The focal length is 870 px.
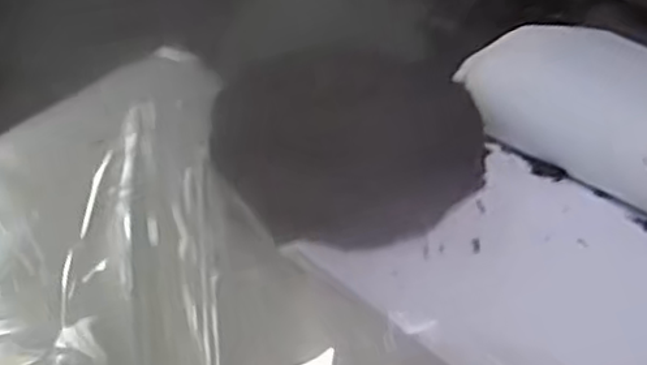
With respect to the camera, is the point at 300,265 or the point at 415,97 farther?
the point at 415,97

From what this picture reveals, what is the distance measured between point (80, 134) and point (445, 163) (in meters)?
0.308

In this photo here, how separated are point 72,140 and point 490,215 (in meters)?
0.350

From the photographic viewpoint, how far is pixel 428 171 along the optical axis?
0.658 m

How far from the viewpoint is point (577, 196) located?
683 mm

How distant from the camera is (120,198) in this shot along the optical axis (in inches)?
25.78

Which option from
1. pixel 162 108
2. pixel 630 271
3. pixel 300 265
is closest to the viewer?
pixel 300 265

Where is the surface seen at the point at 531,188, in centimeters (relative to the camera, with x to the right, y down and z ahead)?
(16.6, 0.5, 68.7)

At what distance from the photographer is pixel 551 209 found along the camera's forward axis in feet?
2.202

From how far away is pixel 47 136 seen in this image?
734 mm

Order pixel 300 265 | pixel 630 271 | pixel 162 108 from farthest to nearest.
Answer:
1. pixel 162 108
2. pixel 630 271
3. pixel 300 265

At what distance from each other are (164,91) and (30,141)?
0.387ft

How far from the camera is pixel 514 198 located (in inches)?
26.56

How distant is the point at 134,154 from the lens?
26.99 inches

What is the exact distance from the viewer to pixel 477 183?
2.188 feet

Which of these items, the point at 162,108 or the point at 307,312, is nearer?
the point at 307,312

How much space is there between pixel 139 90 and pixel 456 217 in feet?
0.975

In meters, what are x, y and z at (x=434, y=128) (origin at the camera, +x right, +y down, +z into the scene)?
(0.087, -0.042, 0.674)

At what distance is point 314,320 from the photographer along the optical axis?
0.616 metres

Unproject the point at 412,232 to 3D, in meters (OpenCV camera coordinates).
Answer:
(0.065, 0.037, 0.636)

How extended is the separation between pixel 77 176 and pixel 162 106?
9.1 centimetres

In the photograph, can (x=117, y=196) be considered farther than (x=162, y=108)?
No

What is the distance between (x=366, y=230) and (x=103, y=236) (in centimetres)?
19.2
